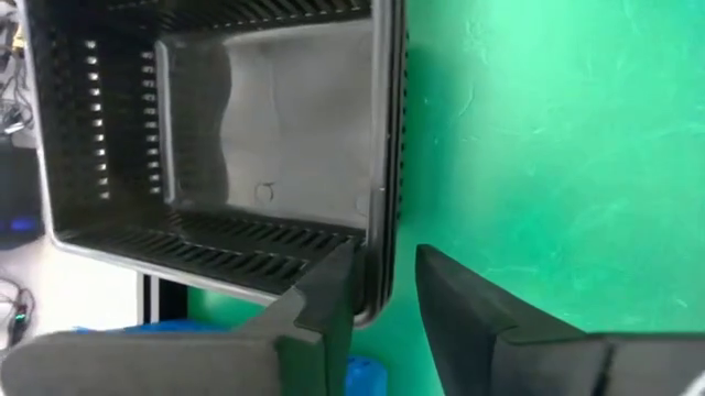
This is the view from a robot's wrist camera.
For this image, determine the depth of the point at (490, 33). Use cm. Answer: 13.8
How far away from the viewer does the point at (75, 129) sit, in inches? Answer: 6.1
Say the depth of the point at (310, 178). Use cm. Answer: 16.5
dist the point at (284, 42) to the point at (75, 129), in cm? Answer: 10.0
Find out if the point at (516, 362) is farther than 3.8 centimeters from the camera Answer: Yes
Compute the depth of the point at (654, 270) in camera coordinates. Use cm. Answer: 11.8
